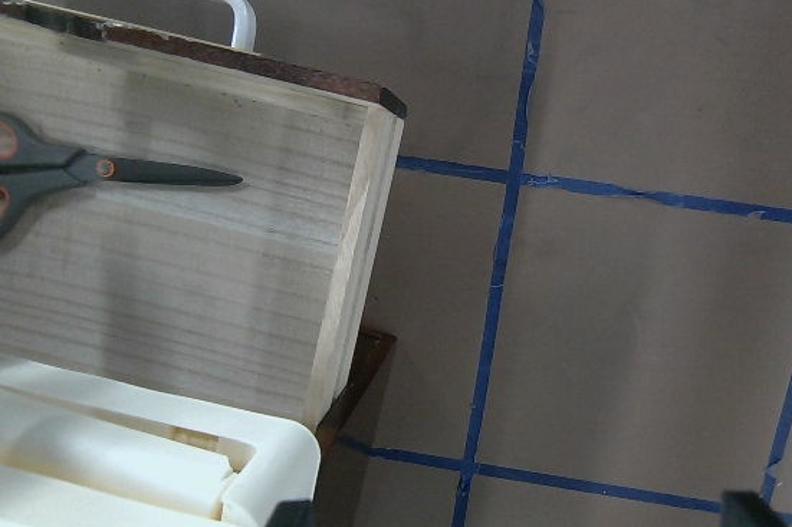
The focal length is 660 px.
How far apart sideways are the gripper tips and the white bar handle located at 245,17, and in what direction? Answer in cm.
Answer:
left 12.6 centimetres
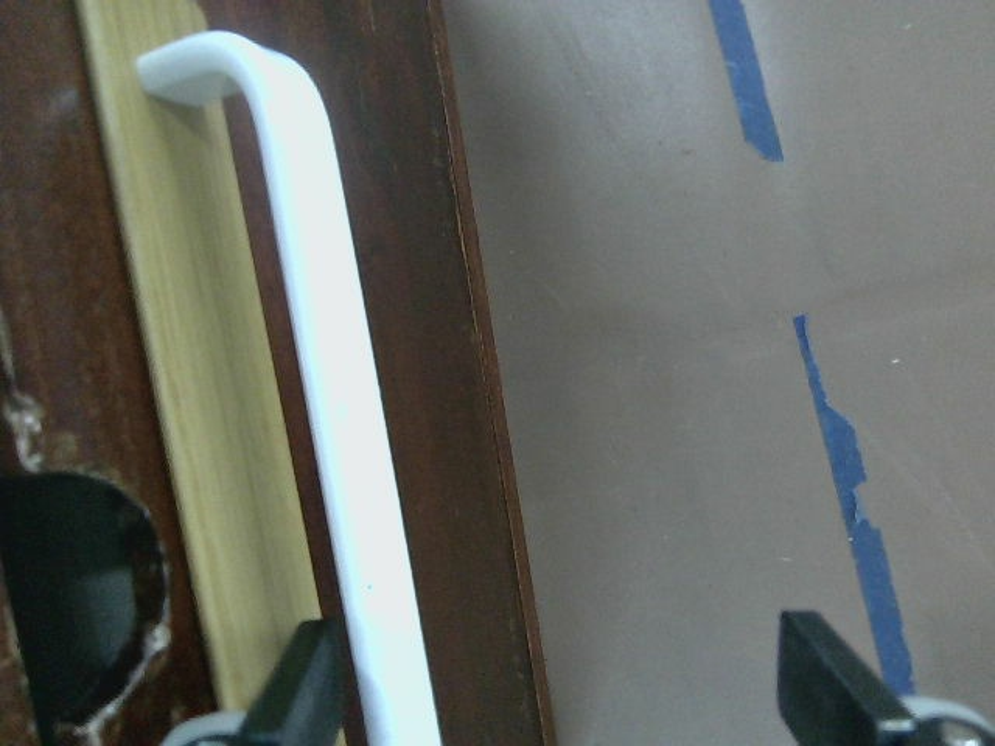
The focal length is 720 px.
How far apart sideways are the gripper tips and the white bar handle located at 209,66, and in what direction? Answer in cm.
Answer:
left 6.3 centimetres
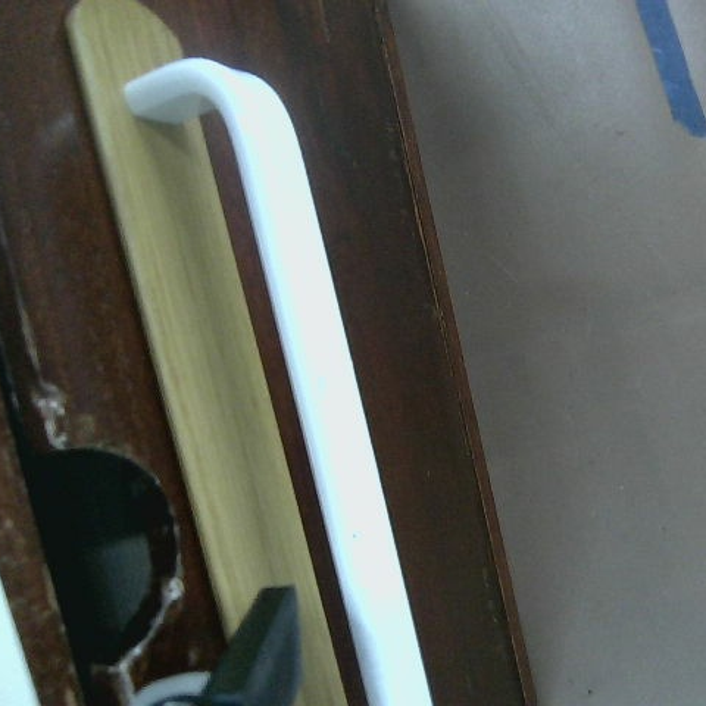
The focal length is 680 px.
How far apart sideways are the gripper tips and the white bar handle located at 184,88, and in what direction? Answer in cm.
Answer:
left 6.5 centimetres
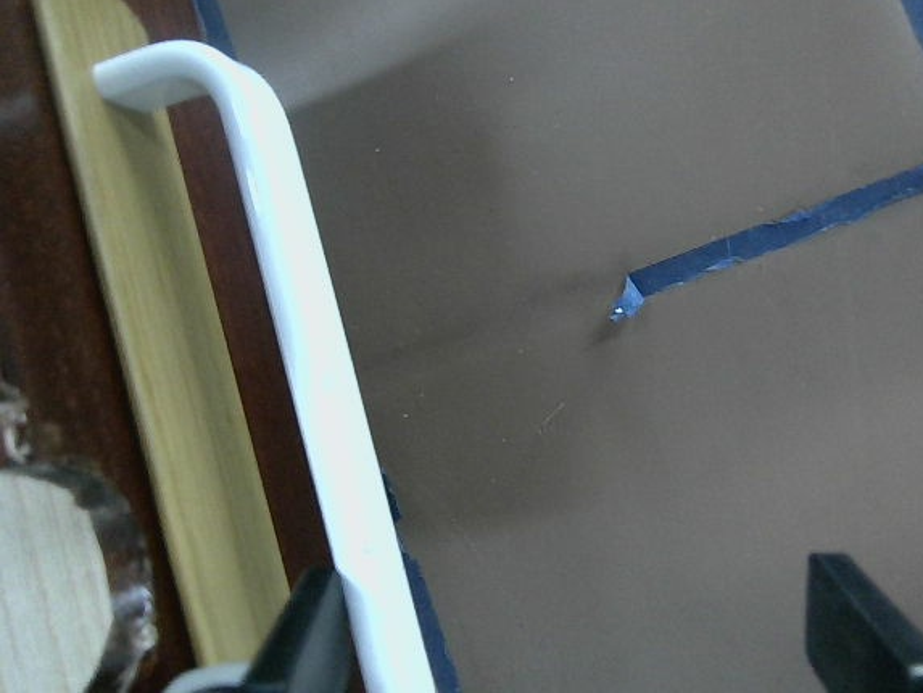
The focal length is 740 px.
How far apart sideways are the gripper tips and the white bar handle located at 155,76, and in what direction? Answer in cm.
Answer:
left 8.0 centimetres
